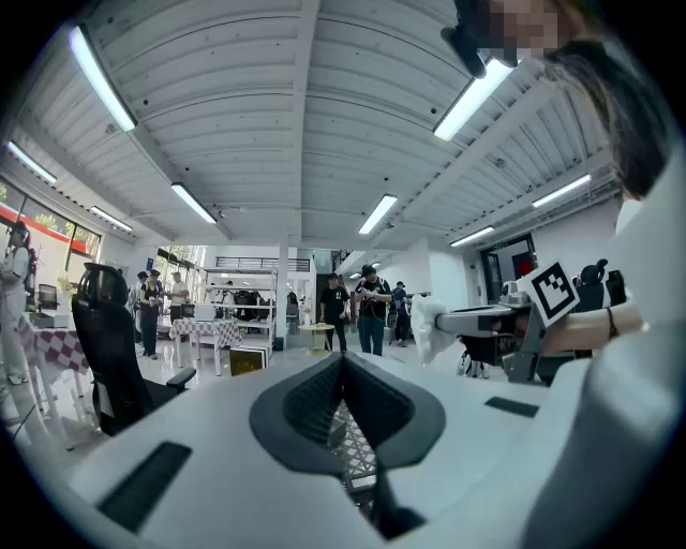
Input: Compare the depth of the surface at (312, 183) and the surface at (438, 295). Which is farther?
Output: the surface at (438, 295)
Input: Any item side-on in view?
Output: yes
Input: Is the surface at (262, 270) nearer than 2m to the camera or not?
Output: no
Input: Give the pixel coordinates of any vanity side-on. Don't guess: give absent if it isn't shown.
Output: absent
